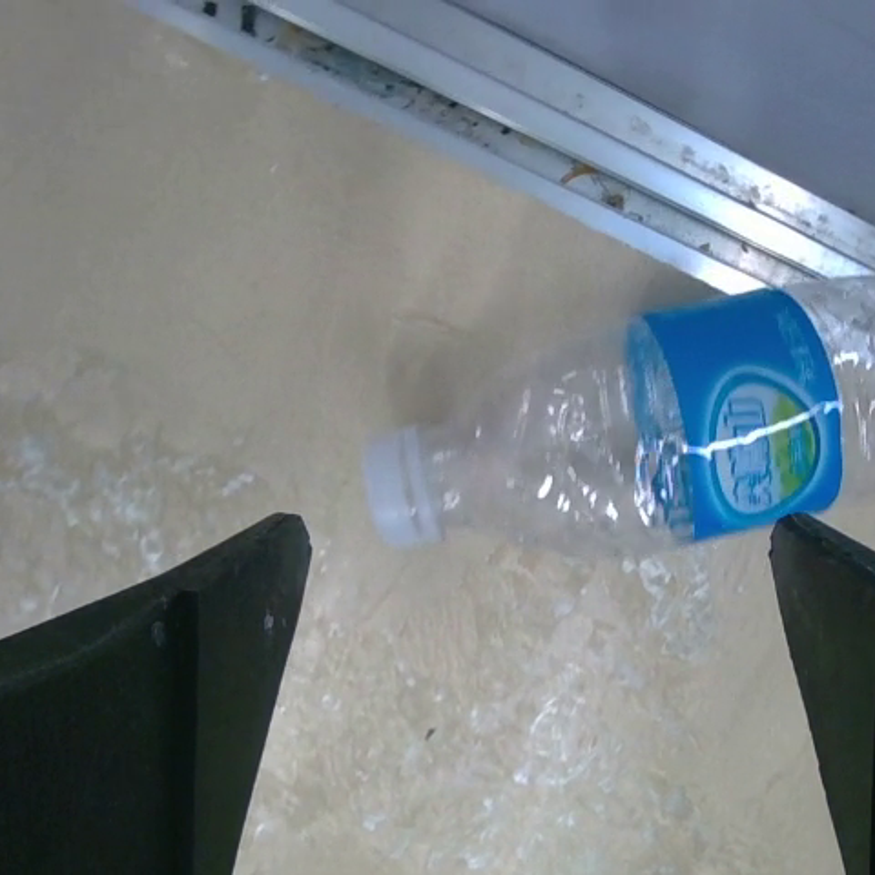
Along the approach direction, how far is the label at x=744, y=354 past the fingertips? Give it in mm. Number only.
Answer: 60
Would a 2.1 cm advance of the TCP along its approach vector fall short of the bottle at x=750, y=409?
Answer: yes
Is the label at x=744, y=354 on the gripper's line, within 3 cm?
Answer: no
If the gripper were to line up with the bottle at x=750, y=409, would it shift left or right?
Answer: right
